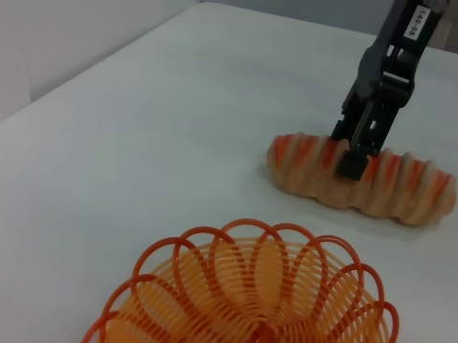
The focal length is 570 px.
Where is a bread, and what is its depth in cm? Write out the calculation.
Location: (402, 188)
Edge pixels: (267, 156), (456, 199)
Size in pixels = sqrt((456 - 267)**2 + (199 - 156)**2) = 194 px
Actual size ~ 13.6 cm
Distance from the camera = focal length * actual size / size in pixels = 570 * 13.6 / 194 = 40.0 cm
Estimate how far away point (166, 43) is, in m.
0.68
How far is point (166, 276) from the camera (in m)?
0.31
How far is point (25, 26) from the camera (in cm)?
49.3
